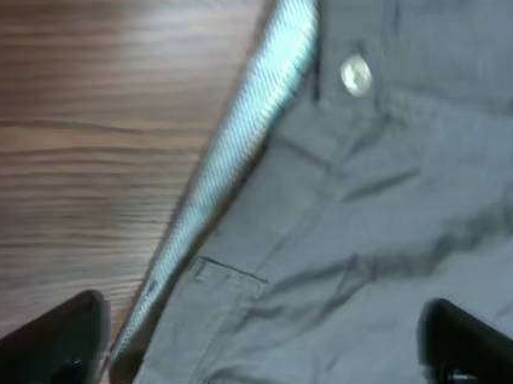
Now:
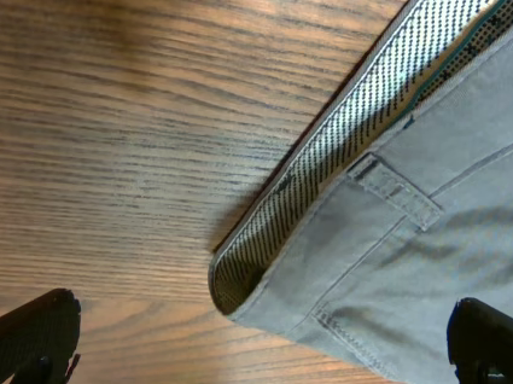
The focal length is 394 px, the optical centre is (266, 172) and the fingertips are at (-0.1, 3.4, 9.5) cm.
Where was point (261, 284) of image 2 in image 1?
[143, 366]
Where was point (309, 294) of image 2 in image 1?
[185, 366]
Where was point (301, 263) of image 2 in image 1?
[172, 343]
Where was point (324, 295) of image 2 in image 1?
[199, 364]
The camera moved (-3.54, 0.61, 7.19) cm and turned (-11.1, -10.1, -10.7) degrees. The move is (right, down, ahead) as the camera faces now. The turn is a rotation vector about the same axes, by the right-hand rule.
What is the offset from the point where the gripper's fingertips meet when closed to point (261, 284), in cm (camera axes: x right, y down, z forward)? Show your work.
Same point in image 1: (143, 366)
Lens distortion: small
Corrected for the turn = (143, 366) rotated by (11.1, 10.1, 10.7) degrees = (198, 256)
Disparity in x = 198 - 261 = -63 px
Pixels from centre = 198 - 266 = -68 px
Depth = (focal length × move right - pixels from centre × move ahead) / disparity = (394 × (-3.54) - (-68) × 7.19) / (-63) = (-1394.76 - (-488.92)) / (-63) = -905.84 / (-63) = 14.4 cm
Right of the camera = (x - centre x) × depth / focal length = (261 - 266) × 14.4 / 394 = -0.2 cm
Down from the camera = (y - centre y) × depth / focal length = (284 - 172) × 14.4 / 394 = 4.1 cm
From the fingertips = (right, down, depth) - fingertips = (-0.2, 4.1, 14.4) - (-0.1, 3.4, 9.5) = (-0.1, 0.7, 4.9) cm
If I closed now, would that point be between the fingertips? no
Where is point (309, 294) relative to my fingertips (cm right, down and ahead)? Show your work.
Same point in image 1: (185, 366)
Lens distortion: small
Corrected for the turn = (185, 366) rotated by (11.1, 10.1, 10.7) degrees = (234, 265)
Disparity in x = 234 - 309 = -75 px
Pixels from centre = 234 - 266 = -32 px
Depth = (focal length × move right - pixels from centre × move ahead) / disparity = (394 × (-3.54) - (-32) × 7.19) / (-75) = (-1394.76 - (-230.08)) / (-75) = -1164.68 / (-75) = 15.5 cm
Right of the camera = (x - centre x) × depth / focal length = (309 - 266) × 15.5 / 394 = 1.7 cm
Down from the camera = (y - centre y) × depth / focal length = (294 - 172) × 15.5 / 394 = 4.8 cm
From the fingertips = (right, down, depth) - fingertips = (1.7, 4.8, 15.5) - (-0.1, 3.4, 9.5) = (1.8, 1.4, 6.0) cm
If I closed now, would that point be between the fingertips? no
